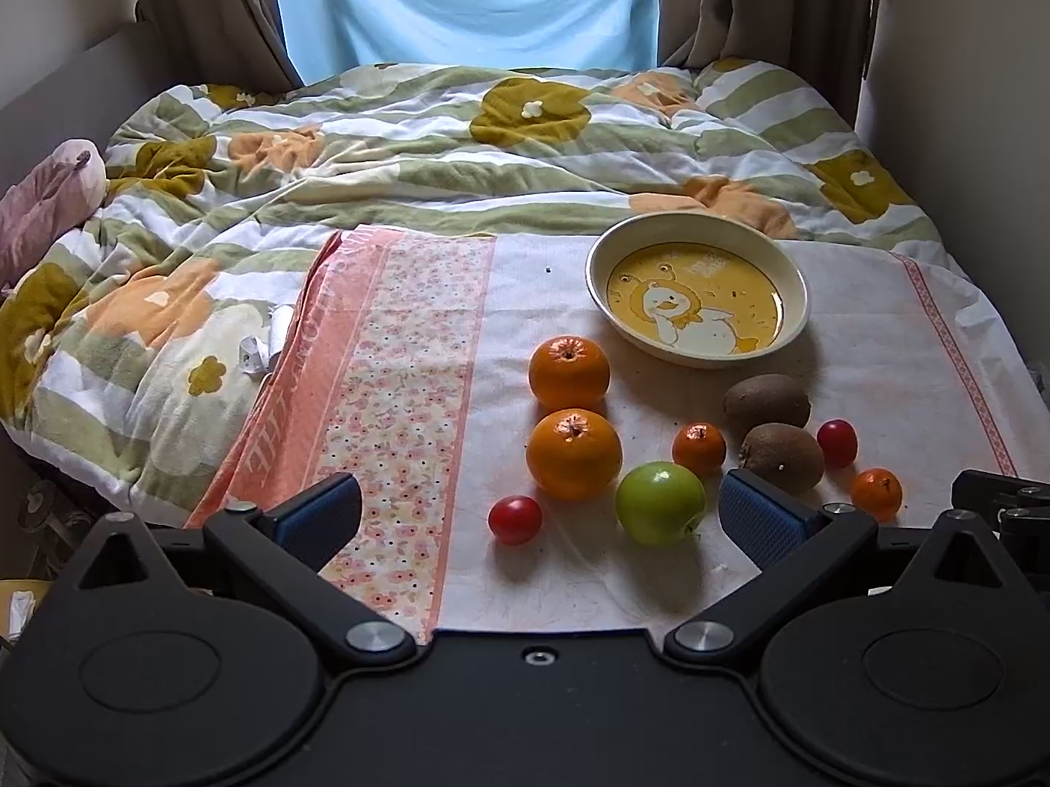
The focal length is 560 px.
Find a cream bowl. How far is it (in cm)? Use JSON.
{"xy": [796, 273], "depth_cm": 47.0}
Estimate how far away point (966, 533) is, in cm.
7.3
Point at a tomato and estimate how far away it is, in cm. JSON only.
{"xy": [516, 520], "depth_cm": 33.3}
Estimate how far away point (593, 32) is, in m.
1.473
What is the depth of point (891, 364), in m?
0.433
